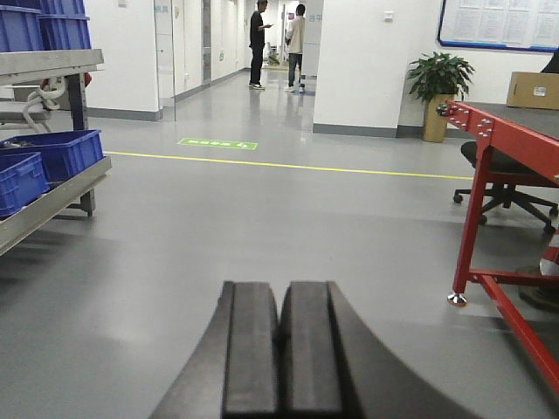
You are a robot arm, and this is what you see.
[request] What's the range from the camera to the package near x=534, y=90? Give it in m. Digits only.
[reply] 1.87
[request] How far is the point at x=363, y=222 from me, looking through this camera? Give it in m. Digits only.
[reply] 2.60
[request] Which of these is closer to the viewer: the point at x=223, y=158 or the point at x=148, y=309?
[reply] point at x=148, y=309
[request] Between the point at x=445, y=167 and the red table near x=501, y=132, what's closest to the camera?
[reply] red table near x=501, y=132
[request] Depth ordering question: the point at x=530, y=250 in front of the point at x=126, y=291 relative to the camera? Return a boolean.
[reply] False
[request] How far from the camera would you say the point at x=72, y=330 is? Give it in m. Digits only.
[reply] 1.51
[request] Compute the norm of the vector from the package near x=534, y=90 to the red table near x=501, y=132. Give it in m. Digits only.
[reply] 0.56
[request] Taking depth into account, what's the distance between the point at x=72, y=330 and the point at x=126, y=291? Give it in m. Digits only.
[reply] 0.28
